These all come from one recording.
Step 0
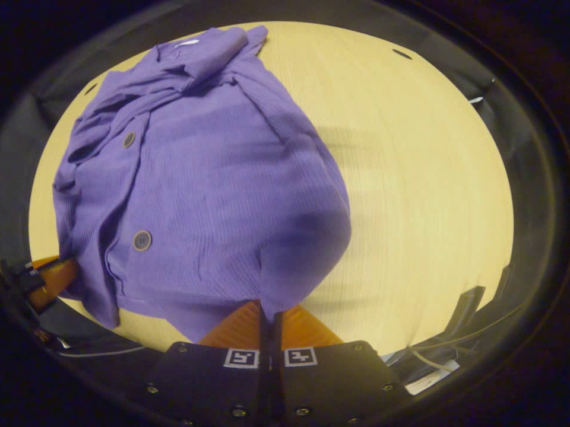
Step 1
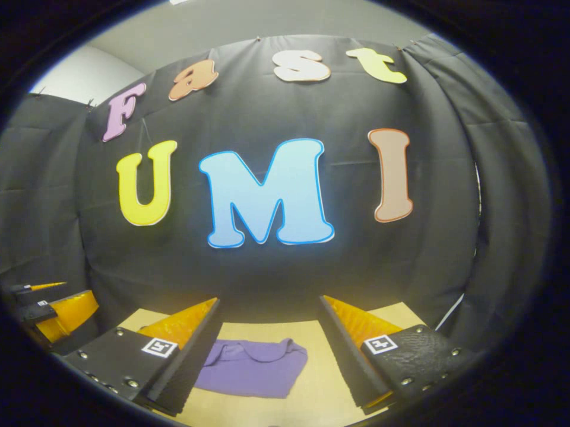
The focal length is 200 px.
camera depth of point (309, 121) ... 0.52 m
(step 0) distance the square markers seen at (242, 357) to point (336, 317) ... 0.11 m
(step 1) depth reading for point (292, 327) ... 0.57 m
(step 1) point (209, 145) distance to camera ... 0.54 m
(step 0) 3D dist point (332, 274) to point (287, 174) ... 0.10 m
